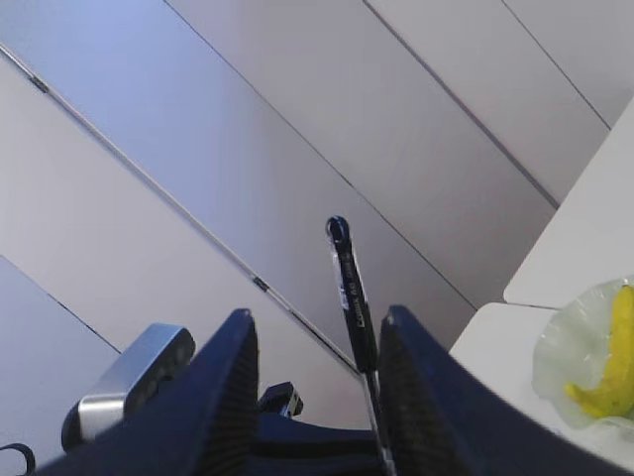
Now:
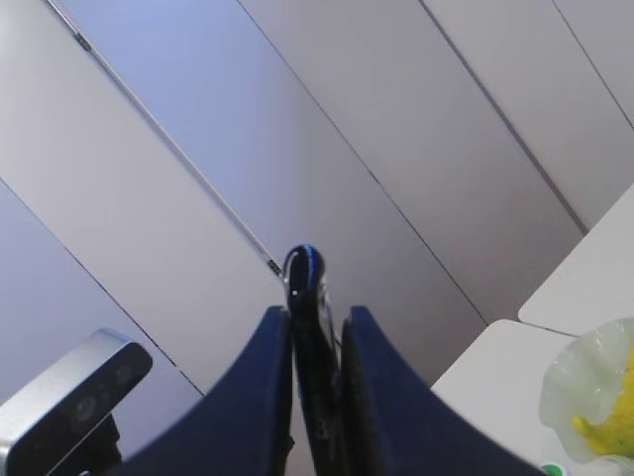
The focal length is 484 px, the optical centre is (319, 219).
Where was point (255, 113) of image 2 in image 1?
[221, 133]
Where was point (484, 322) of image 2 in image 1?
[473, 308]
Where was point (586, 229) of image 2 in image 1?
[557, 203]
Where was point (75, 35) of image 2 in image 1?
[31, 78]
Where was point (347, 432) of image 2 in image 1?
on the gripper
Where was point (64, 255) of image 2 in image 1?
[46, 300]
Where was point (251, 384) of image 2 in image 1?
on the gripper
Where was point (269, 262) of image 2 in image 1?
[255, 279]
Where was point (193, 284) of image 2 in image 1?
[181, 311]
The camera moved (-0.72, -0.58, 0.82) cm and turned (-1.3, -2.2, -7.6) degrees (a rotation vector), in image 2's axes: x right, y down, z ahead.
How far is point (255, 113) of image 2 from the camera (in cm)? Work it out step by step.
Match in image 1: (221, 133)
Lens distortion: small
With the camera's turn undone = (221, 133) rotated by (1.3, 2.2, 7.6) degrees = (253, 111)
Disparity in x = 253 - 255 = -2 px, too small to triangulate
Estimated depth: about 140.6 cm
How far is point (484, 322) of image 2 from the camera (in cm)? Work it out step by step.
Match in image 1: (473, 308)
Lens distortion: small
With the camera's turn undone = (473, 308) rotated by (1.3, 2.2, 7.6) degrees = (480, 319)
Disparity in x = 480 - 484 = -4 px, too small to triangulate
Estimated depth: about 160.7 cm
